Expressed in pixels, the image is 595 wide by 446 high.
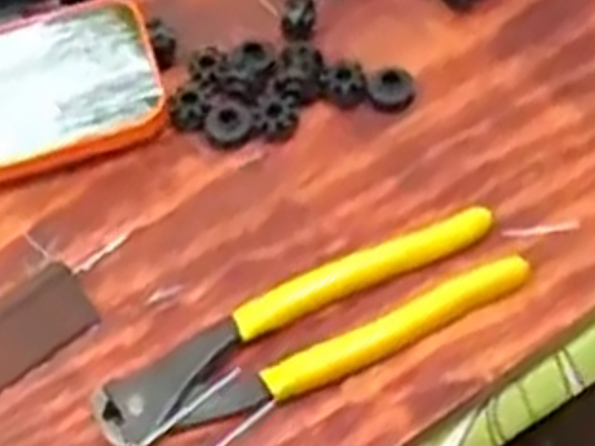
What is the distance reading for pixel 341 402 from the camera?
1.549 feet

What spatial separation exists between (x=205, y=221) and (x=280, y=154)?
1.74 inches

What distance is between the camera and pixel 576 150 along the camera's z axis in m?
0.527

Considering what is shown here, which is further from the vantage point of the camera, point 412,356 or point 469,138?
point 469,138

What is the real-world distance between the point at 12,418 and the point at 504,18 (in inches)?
10.70

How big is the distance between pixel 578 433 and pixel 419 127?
0.732 metres

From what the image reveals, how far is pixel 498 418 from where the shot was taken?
49.5 cm

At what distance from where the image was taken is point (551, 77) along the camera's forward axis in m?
0.551

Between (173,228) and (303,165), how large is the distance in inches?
2.39

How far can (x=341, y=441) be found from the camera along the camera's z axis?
463 mm

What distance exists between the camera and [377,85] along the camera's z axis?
541 millimetres

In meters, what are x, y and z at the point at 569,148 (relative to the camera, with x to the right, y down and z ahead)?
(0.109, -0.030, 0.527)

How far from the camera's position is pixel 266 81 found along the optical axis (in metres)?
0.543

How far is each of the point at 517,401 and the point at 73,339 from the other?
173mm

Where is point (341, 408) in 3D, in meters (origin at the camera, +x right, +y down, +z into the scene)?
(0.016, 0.068, 0.470)

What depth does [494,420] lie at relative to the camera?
0.495m

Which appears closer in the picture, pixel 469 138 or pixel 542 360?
pixel 542 360

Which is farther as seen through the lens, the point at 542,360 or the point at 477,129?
the point at 477,129

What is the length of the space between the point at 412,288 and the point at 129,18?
0.593ft

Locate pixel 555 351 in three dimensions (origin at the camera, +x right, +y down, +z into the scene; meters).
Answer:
(0.095, 0.047, 0.481)

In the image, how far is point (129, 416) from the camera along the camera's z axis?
459 mm
